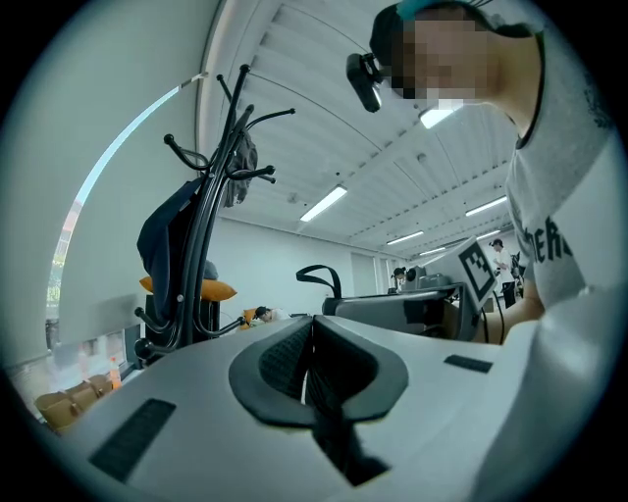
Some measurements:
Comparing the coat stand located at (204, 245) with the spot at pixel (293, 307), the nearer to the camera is the coat stand located at (204, 245).
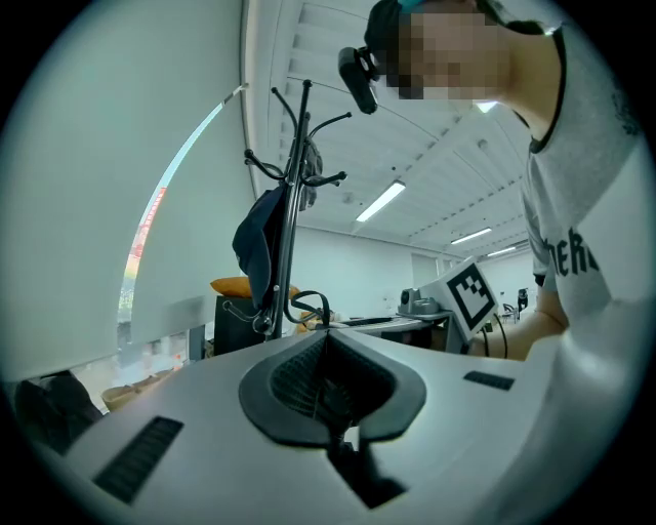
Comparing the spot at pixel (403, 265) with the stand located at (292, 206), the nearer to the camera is the stand located at (292, 206).
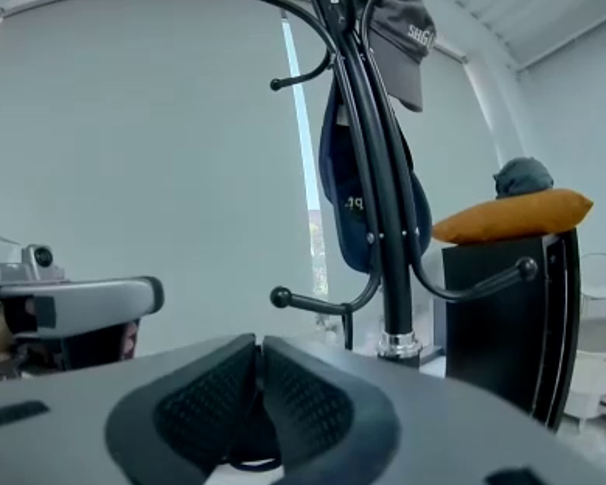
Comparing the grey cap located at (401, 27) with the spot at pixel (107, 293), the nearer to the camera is the spot at pixel (107, 293).
